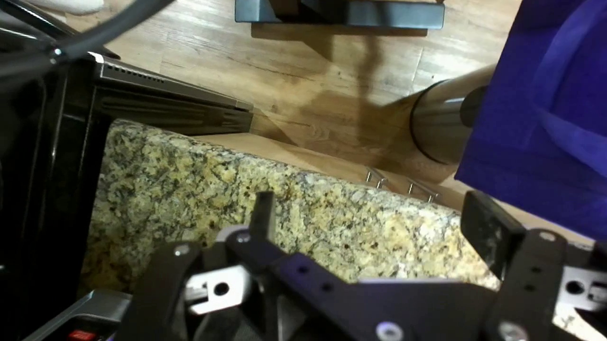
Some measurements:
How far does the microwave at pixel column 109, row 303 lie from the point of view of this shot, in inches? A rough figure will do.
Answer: 15 in
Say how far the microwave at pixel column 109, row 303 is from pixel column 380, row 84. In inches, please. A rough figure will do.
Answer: 42 in
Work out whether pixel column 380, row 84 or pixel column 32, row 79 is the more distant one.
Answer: pixel column 380, row 84
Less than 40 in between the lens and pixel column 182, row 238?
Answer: yes
